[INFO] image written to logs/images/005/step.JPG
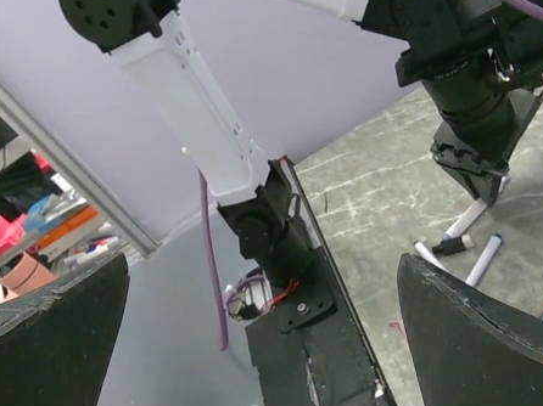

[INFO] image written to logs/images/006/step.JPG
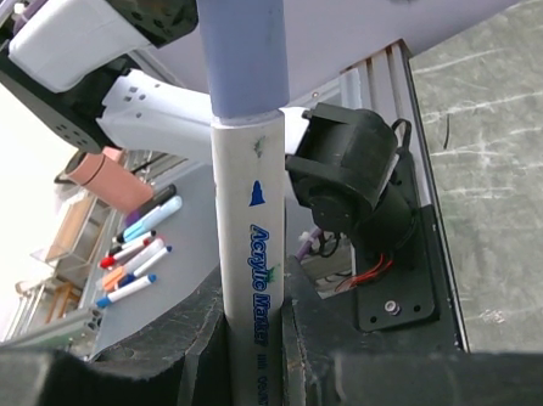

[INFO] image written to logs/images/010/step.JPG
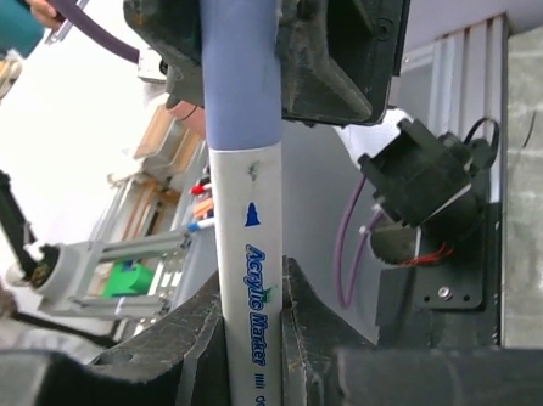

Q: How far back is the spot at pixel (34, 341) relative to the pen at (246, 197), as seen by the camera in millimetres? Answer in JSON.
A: {"value_mm": 1160}
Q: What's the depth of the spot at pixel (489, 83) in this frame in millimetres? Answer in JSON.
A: {"value_mm": 577}
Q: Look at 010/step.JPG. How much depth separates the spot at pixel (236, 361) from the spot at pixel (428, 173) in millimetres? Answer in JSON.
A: {"value_mm": 296}
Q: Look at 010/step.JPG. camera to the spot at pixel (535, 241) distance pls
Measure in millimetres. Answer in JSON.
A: {"value_mm": 447}
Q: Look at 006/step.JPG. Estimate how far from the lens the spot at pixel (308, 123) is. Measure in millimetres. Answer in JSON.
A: {"value_mm": 380}
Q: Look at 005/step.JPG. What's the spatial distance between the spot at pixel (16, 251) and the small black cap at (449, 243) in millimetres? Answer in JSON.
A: {"value_mm": 1167}
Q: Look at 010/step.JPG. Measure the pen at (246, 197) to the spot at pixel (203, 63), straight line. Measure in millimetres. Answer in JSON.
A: {"value_mm": 25}
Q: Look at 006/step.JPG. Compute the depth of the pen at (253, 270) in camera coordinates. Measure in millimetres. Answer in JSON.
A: {"value_mm": 98}
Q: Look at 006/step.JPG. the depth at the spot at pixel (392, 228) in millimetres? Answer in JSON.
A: {"value_mm": 421}
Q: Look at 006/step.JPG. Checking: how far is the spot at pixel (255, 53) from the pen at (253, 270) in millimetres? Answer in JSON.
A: {"value_mm": 43}
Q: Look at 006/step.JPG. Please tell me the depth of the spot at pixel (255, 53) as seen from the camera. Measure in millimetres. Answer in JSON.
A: {"value_mm": 75}
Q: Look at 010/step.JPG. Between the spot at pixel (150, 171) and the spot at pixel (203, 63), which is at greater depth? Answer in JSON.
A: {"value": "spot at pixel (150, 171)"}
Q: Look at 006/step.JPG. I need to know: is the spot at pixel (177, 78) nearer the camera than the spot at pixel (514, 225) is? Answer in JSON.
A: {"value": false}
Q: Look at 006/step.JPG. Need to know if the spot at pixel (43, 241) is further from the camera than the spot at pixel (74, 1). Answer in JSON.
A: {"value": true}
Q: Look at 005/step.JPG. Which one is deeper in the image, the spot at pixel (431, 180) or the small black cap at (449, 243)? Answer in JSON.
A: {"value": "spot at pixel (431, 180)"}
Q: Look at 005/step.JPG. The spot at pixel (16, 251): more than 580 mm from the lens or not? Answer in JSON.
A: {"value": true}
